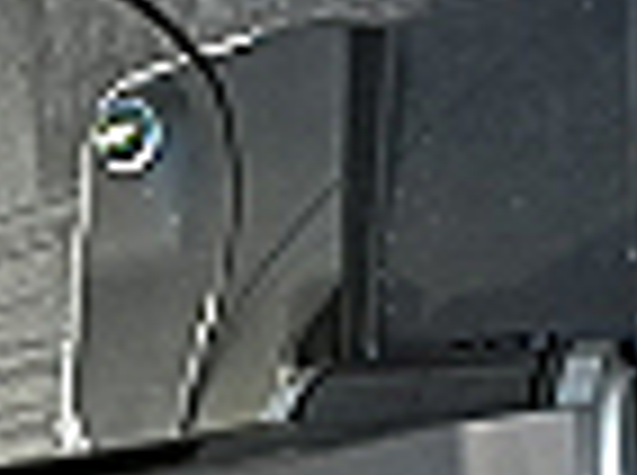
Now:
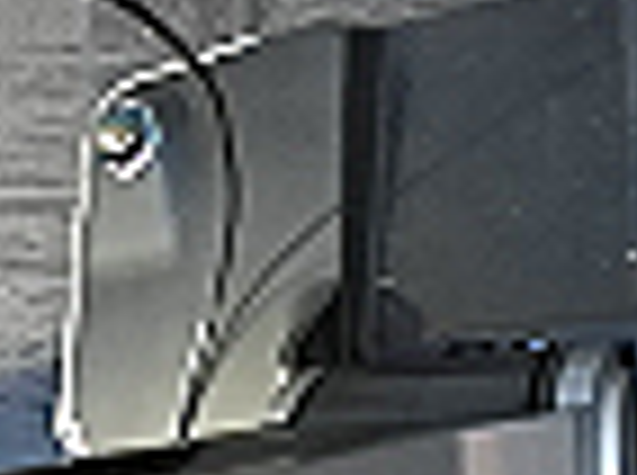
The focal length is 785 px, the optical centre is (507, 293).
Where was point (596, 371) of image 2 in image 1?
moved
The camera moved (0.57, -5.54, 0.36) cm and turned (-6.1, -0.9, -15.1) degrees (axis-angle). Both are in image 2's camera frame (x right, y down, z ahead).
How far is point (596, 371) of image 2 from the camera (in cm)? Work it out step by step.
Match in image 1: it moved, so can't triangulate
Depth by eye ≈ 34.9 cm
